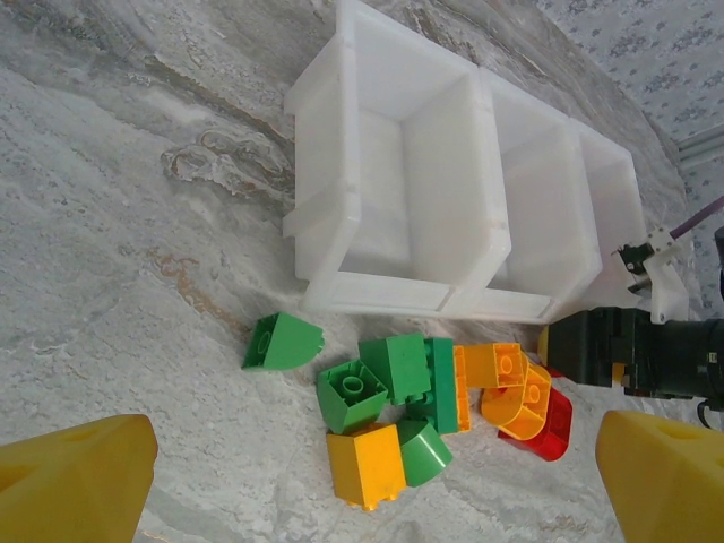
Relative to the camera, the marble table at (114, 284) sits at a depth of 9 inches.
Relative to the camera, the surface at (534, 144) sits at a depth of 16 inches.
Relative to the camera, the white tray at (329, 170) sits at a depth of 10 inches.
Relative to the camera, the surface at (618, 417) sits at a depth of 3 inches.
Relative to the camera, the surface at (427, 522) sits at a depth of 12 inches.
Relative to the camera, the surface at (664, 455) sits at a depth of 3 inches.
